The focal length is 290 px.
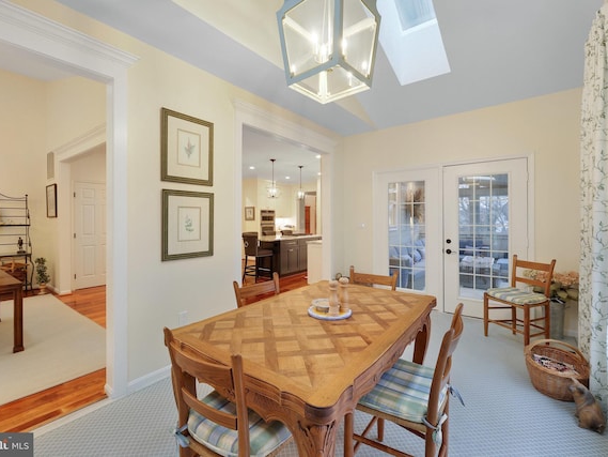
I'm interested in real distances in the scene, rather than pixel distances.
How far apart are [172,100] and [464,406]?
3.18 metres

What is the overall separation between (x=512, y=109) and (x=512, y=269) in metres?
1.89

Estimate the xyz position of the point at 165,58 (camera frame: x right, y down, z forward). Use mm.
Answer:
(-1150, -1404, 2354)

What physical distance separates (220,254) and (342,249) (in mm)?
2410

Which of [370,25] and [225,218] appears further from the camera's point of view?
[225,218]

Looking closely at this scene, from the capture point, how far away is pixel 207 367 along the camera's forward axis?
2.99ft

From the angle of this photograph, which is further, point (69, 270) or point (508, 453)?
point (69, 270)

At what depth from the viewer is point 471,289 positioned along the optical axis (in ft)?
12.4

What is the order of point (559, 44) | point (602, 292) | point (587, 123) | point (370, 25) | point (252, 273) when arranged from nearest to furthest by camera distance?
point (370, 25) < point (602, 292) < point (587, 123) < point (559, 44) < point (252, 273)

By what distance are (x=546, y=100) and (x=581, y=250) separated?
1.92m

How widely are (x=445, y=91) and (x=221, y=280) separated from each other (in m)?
3.41

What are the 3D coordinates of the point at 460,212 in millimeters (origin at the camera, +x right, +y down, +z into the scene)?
(2068, -213, 3822)

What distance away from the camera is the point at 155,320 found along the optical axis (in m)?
2.32

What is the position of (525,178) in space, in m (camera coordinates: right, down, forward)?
(2.60, -0.59, 3.40)

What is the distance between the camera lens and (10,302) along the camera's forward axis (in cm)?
455

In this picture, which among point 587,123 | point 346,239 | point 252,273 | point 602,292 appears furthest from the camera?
point 252,273

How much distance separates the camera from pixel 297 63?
1591 millimetres

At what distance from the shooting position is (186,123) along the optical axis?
8.15 feet

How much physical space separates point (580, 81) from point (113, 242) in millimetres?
4659

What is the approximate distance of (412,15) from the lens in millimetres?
3298

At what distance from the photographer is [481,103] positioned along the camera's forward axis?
355cm

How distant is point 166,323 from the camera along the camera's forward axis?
2.39 meters
